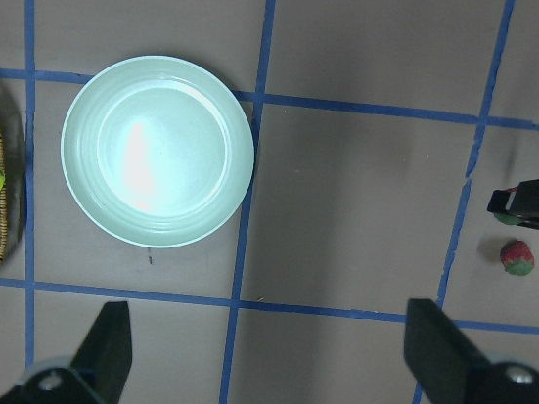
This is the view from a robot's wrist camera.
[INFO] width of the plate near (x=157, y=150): 19.5 cm
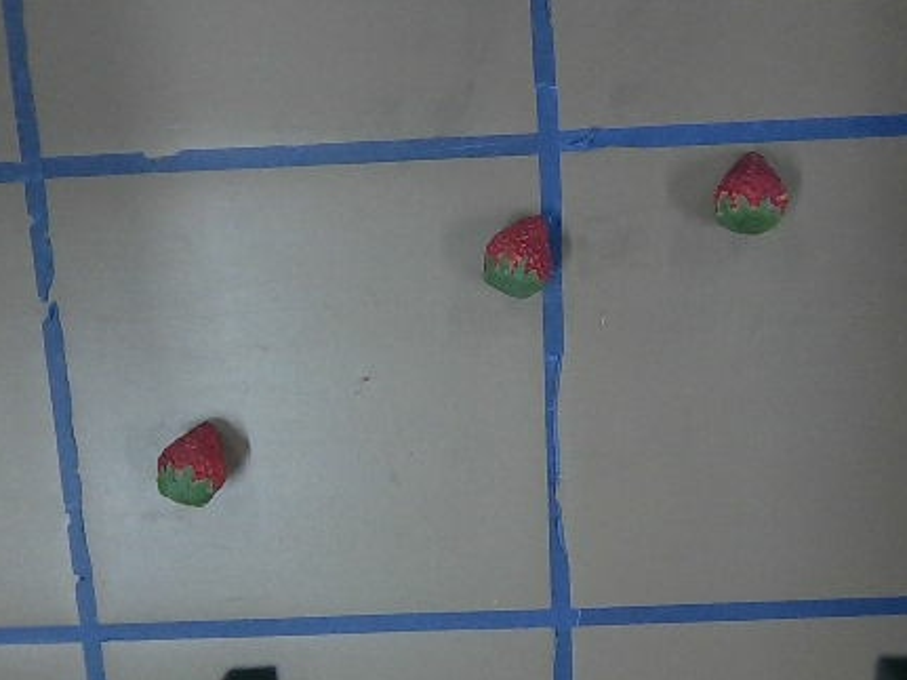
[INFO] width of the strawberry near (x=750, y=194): 3.1 cm
